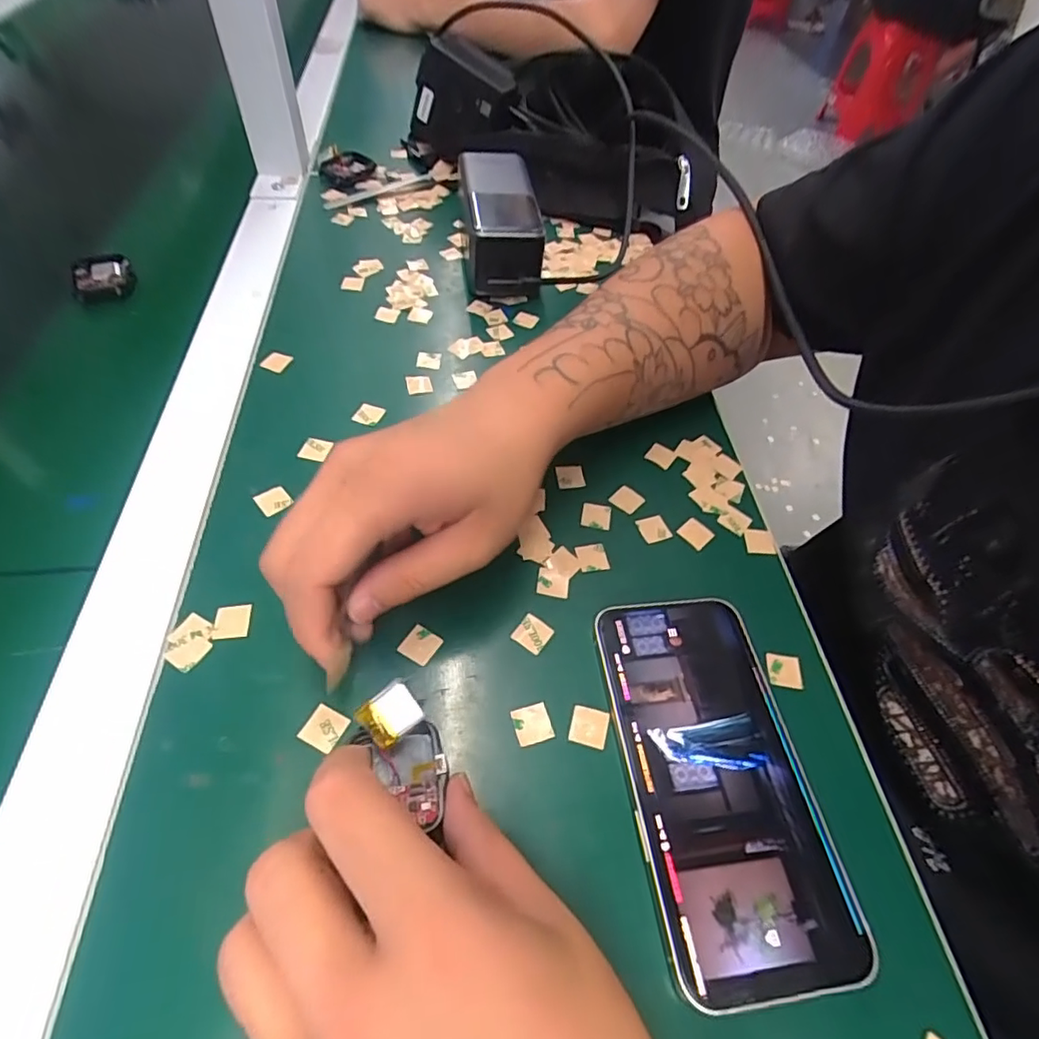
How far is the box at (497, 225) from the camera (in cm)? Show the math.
Edges: (498, 153), (508, 299)
True size across the line of sight ≈ 11.2 cm
Size in the image = √((508 − 498)² + (299 − 153)²) = 146 px
Focal length ≈ 560 px
Depth = focal length × true size ÷ size in the image = 560 × 11.2 ÷ 146 = 43.0 cm
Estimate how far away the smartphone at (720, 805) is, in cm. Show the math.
Edges: (680, 602), (785, 1000)
True size across the line of sight ≈ 16.8 cm
Size in the image = √((785 − 680)² + (1000 − 602)²) = 412 px
Depth = focal length × true size ÷ size in the image = 560 × 16.8 ÷ 412 = 22.8 cm
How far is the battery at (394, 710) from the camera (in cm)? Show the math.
Edges: (366, 733), (413, 696)
True size across the line of sight ≈ 2.4 cm
Size in the image = √((413 − 366)² + (733 − 696)²) = 60 px
Depth = focal length × true size ÷ size in the image = 560 × 2.4 ÷ 60 = 22.4 cm
